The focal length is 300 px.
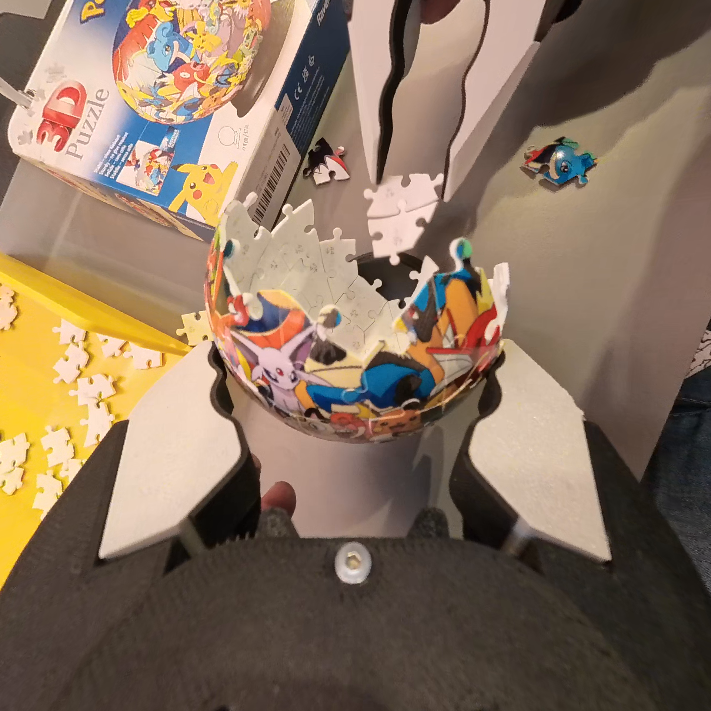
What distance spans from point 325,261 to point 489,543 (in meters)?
0.166

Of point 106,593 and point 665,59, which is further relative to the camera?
point 665,59

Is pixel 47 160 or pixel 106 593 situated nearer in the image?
pixel 106 593

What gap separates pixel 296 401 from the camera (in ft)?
0.286

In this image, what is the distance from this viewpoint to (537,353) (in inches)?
7.23

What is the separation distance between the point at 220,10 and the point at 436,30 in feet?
0.484

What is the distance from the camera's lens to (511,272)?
0.191 m

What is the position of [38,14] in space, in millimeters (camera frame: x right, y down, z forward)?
(-328, -352, 309)

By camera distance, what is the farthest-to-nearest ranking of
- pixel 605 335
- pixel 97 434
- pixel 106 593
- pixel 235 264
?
1. pixel 97 434
2. pixel 605 335
3. pixel 235 264
4. pixel 106 593

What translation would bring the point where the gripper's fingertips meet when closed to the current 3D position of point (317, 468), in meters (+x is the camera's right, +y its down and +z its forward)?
(-0.026, 0.088, 0.063)

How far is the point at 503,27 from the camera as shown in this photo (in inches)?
4.44

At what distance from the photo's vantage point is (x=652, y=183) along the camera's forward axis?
17.8 cm

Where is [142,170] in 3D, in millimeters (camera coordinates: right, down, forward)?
(-141, -122, 198)

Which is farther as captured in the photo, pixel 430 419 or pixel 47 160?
pixel 47 160

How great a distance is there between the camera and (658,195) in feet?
0.579

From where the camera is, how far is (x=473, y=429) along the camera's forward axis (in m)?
0.077

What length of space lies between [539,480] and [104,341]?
0.316 m

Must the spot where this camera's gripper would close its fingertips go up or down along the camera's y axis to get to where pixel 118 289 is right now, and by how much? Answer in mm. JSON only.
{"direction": "up", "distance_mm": 46}

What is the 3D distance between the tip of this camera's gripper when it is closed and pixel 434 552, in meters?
0.103

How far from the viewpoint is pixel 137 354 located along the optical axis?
0.797 feet

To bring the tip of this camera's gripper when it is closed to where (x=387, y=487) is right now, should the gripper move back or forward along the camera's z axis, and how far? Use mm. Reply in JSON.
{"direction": "forward", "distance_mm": 52}

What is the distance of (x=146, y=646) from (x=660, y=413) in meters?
0.237

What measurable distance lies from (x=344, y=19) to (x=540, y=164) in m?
0.171

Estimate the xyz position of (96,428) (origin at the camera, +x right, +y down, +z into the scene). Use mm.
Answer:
(-210, 59, 242)

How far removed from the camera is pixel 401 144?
0.699 feet

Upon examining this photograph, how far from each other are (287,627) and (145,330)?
0.212 metres

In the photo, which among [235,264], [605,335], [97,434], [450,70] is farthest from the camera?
[97,434]
